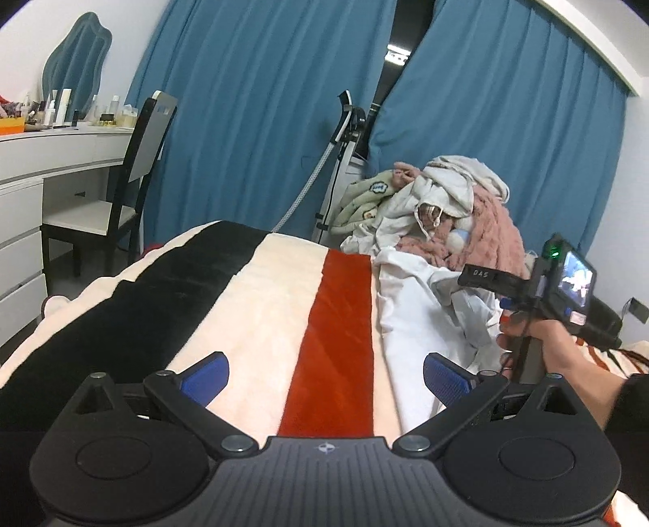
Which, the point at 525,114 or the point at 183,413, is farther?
the point at 525,114

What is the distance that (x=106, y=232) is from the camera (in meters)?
0.910

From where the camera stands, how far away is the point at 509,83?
48.72 inches

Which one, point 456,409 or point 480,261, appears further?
point 480,261

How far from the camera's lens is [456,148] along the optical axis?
1423 millimetres

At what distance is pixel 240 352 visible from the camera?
278 mm

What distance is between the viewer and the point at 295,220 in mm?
1476

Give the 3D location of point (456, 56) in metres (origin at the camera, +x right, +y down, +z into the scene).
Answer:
(0.706, -1.245, 1.195)

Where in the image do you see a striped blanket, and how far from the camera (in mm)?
(252,308), 346 mm

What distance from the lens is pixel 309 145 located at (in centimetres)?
143.6

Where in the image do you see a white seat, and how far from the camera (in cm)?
(118, 191), 87.3 cm

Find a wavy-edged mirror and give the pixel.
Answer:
(77, 69)

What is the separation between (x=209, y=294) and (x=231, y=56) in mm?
1554

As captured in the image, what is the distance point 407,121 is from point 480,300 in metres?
1.292

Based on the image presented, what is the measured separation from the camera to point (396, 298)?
0.464 m

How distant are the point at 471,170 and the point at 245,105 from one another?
1165 millimetres

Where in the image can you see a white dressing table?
[61,150]

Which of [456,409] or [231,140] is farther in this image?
[231,140]

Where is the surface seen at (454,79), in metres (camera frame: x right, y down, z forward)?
(0.684, -1.108, 1.256)

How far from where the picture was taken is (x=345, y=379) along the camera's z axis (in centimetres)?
30.1

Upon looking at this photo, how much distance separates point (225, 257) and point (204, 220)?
131.5cm

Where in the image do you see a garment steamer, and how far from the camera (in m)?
(345, 134), 1.197 m
